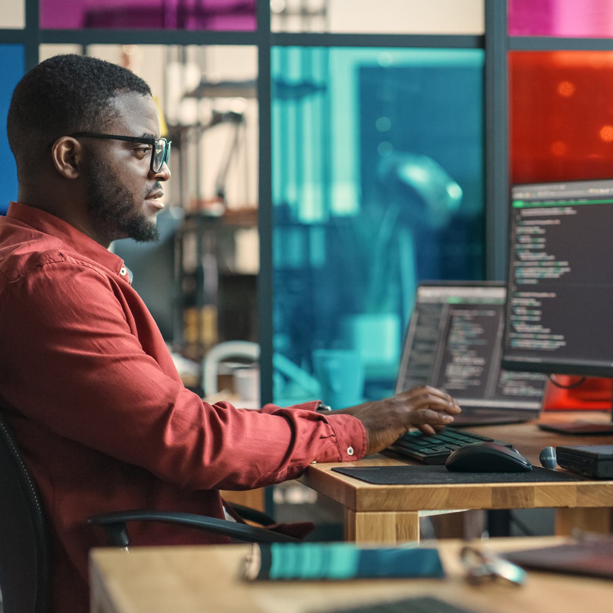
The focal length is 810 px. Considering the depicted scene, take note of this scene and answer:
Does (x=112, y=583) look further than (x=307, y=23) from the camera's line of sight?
No

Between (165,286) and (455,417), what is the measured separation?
155cm

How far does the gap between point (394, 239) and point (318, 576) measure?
7.60 feet

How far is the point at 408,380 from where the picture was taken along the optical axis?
2365 millimetres

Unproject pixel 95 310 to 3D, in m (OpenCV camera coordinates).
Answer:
(-0.34, 0.01, 1.31)

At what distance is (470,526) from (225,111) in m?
2.79

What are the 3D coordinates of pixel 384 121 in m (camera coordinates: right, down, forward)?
(0.28, -0.66, 2.90)

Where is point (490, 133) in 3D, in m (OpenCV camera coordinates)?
(0.66, -0.62, 2.90)

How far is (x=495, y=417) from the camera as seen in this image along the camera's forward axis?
212 centimetres

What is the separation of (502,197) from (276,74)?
909 millimetres

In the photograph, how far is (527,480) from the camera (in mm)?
1359

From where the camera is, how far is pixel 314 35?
9.21 feet

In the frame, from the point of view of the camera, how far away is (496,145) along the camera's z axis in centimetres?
289

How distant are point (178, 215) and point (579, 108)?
95.4 inches

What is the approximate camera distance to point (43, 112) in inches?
61.6

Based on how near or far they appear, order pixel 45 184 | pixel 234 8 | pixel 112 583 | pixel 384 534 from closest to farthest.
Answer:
pixel 112 583 < pixel 384 534 < pixel 45 184 < pixel 234 8

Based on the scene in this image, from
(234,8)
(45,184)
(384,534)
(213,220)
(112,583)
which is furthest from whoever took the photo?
(213,220)

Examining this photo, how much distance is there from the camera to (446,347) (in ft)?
7.72

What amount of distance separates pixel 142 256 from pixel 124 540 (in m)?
2.30

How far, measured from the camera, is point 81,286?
52.0 inches

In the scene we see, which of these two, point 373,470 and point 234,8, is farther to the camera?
point 234,8

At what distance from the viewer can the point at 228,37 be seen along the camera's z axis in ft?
9.11

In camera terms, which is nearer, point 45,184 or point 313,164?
point 45,184
